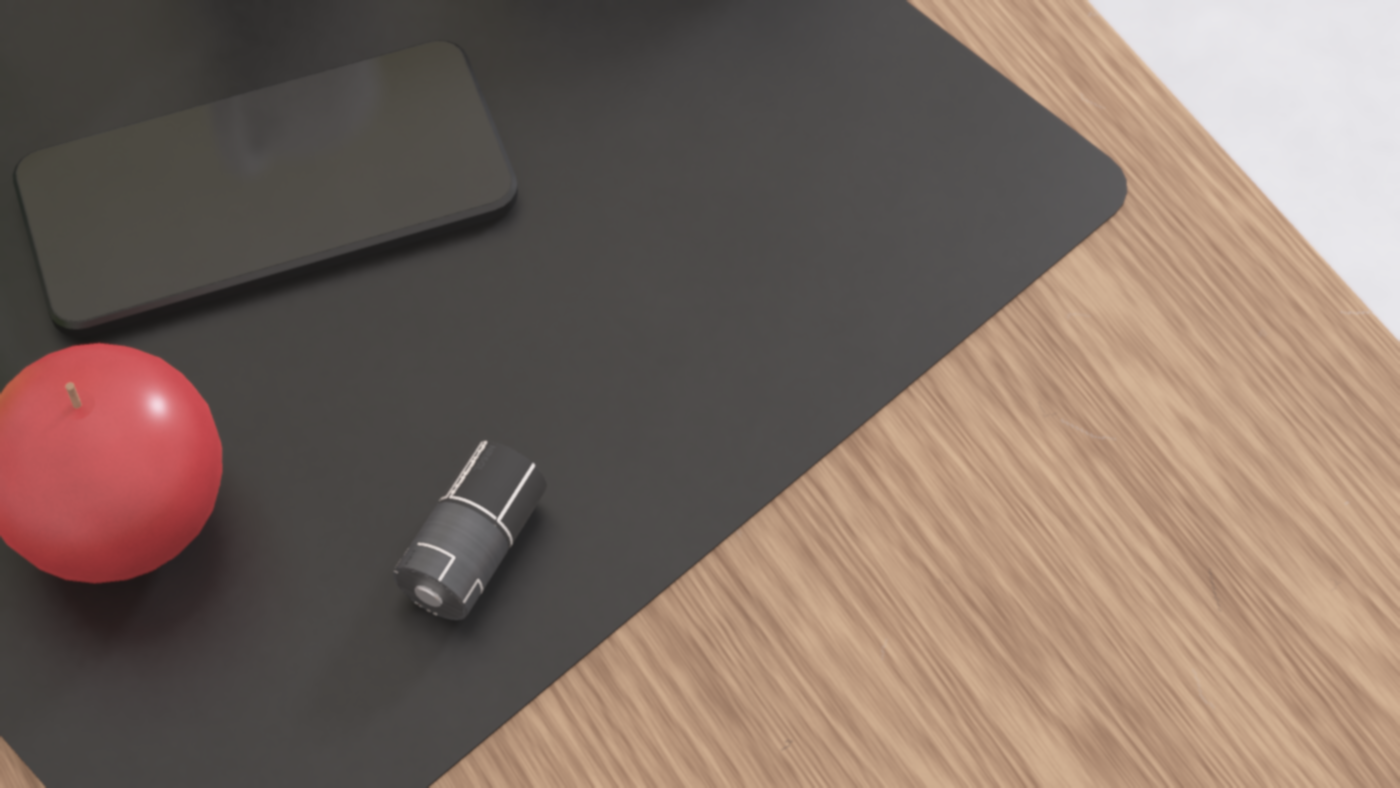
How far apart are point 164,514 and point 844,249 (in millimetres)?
245

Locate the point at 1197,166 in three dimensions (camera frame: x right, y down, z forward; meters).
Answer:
(0.170, -0.078, 0.893)

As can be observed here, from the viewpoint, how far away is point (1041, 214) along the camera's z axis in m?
0.881

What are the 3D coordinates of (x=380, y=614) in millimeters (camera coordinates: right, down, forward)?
(-98, 68, 802)

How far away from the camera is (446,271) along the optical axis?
870 mm

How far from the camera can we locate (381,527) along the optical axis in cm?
81.9

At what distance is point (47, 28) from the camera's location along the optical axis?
36.54 inches

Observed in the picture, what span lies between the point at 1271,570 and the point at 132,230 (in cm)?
38.6

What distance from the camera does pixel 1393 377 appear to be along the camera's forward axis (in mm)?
846

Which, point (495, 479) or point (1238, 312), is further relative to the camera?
point (1238, 312)

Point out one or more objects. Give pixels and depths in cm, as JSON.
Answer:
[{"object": "battery", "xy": [470, 530], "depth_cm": 78.9}]

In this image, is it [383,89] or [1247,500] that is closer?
[1247,500]

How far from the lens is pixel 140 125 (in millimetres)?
894

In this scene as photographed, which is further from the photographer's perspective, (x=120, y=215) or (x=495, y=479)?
(x=120, y=215)

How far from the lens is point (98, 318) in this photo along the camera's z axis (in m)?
0.852

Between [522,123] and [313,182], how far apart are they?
0.076 m

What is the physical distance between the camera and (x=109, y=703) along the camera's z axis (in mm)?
787

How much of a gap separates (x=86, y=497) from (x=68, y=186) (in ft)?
0.528
